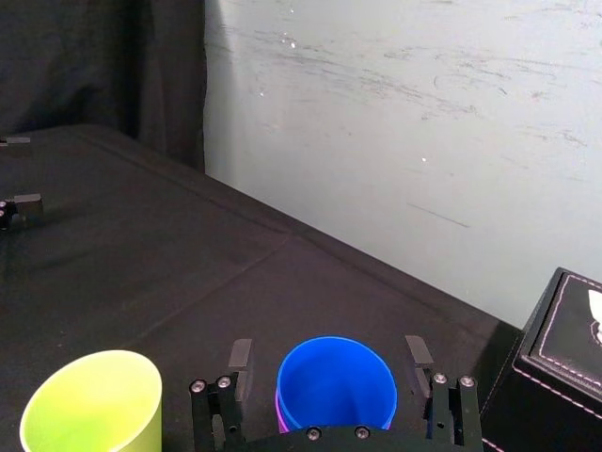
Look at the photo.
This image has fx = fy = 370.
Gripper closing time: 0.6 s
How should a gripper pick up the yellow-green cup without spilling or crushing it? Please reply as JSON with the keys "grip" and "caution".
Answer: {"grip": "Close the fingers gently on opposite sides of the cup and keep it upright", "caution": "Avoid squeezing hard, since a thin cup wall could bend"}
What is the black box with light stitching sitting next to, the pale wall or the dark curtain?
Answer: The pale wall
Measured from the camera, is pixel x=43, y=395 farther than pixel x=414, y=183?
Answer: Nope
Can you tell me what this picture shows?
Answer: A black gripper is positioned around a blue cup on a black cloth-covered table, with a yellow-green cup on the left and a black stitched box on the right by a scuffed pale wall.
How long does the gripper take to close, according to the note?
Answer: The gripper takes 0.6 s to close.
Which one is closer up, pixel x=389, y=25 or pixel x=501, y=52?
Answer: Pixel x=501, y=52
